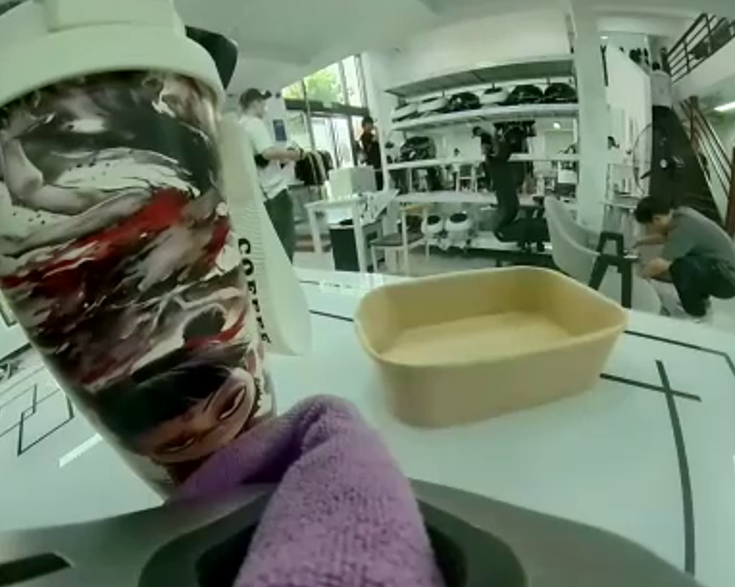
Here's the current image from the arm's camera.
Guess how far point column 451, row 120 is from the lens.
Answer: Around 2.83 m
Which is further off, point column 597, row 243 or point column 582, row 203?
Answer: Point column 582, row 203
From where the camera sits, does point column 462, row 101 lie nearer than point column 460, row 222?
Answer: Yep
